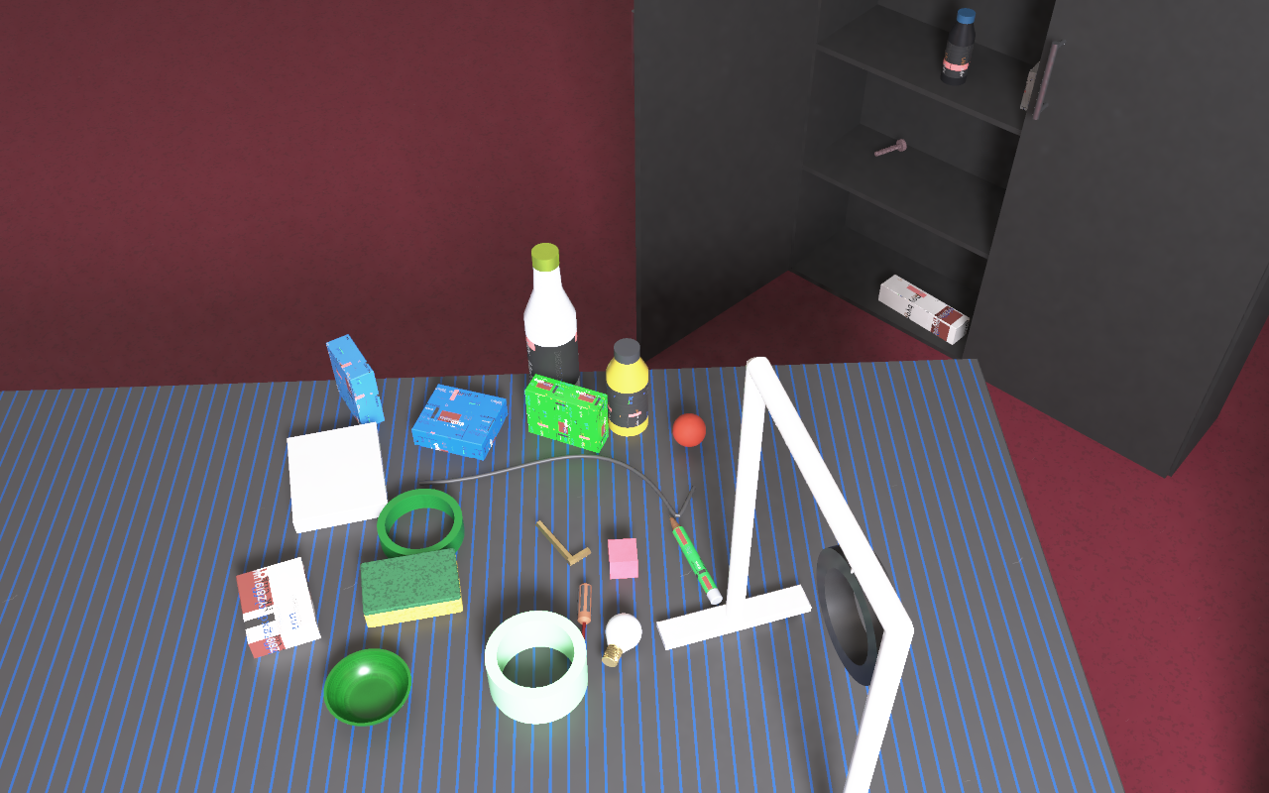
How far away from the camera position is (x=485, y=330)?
2.494 m

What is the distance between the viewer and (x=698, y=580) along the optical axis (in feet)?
4.241

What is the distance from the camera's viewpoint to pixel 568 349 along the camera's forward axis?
4.594 feet

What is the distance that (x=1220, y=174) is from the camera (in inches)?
71.34

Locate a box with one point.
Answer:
(278, 608)

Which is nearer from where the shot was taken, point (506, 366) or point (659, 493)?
point (659, 493)

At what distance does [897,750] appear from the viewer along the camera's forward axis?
116.1cm

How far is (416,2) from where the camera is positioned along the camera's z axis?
11.312 feet

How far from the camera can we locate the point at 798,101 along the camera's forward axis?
2.295 meters

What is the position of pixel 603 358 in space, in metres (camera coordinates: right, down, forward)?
(-0.063, -0.077, 2.435)

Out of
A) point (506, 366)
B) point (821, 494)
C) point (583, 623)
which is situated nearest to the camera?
point (821, 494)

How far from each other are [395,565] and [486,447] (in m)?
0.198

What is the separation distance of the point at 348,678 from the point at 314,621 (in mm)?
71

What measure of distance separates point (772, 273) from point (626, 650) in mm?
1483

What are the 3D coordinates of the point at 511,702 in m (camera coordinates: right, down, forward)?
(-0.119, 0.294, 1.163)

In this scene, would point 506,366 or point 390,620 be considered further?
point 506,366

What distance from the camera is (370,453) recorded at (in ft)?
4.591

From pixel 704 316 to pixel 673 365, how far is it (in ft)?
0.445
